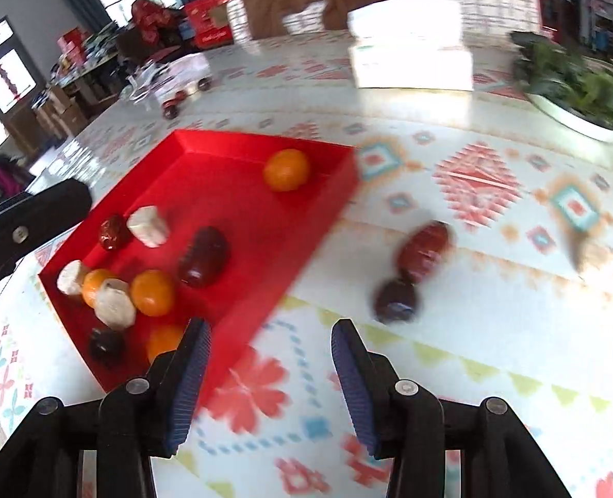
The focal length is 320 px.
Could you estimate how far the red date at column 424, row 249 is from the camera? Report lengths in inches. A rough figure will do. 7 inches.
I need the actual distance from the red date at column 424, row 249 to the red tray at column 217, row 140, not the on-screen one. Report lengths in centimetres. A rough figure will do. 24 centimetres.
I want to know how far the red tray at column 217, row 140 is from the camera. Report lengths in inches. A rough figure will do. 12 inches.
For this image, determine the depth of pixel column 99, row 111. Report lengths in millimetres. 3288 millimetres.
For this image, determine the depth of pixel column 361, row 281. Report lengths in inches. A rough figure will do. 8 inches.
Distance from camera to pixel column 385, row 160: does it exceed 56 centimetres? No.
